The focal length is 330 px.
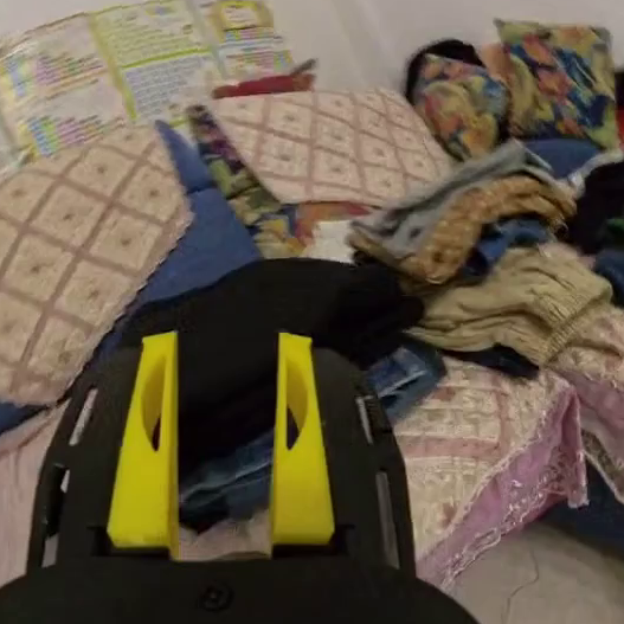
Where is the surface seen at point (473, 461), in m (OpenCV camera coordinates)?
(0.181, 0.154, 0.321)

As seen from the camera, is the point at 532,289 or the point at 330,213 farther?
the point at 330,213

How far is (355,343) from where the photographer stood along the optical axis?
308 millimetres

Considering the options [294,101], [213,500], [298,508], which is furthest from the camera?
[294,101]

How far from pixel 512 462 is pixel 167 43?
1450 millimetres

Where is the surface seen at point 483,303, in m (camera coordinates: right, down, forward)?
(0.193, -0.011, 0.353)

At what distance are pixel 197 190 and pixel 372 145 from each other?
0.540 meters

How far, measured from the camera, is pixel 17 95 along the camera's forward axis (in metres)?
0.669

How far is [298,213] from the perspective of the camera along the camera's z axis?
0.789 m

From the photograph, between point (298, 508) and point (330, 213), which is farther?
point (330, 213)

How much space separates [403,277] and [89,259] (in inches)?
25.43

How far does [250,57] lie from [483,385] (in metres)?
1.332

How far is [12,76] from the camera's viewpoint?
0.629m

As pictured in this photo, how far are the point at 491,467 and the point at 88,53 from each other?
146.1 cm

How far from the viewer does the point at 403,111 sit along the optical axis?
1.078m

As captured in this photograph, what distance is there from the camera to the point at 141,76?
88.2cm

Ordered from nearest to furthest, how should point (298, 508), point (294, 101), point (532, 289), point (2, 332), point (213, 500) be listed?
1. point (298, 508)
2. point (213, 500)
3. point (532, 289)
4. point (2, 332)
5. point (294, 101)

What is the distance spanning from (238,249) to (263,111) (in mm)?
426

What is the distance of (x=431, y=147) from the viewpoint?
1061 mm

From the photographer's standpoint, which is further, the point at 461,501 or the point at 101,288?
the point at 101,288

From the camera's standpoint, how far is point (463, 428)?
0.344m

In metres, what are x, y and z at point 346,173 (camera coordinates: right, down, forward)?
(0.103, -0.373, 0.870)

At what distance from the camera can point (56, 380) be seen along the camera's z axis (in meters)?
0.590
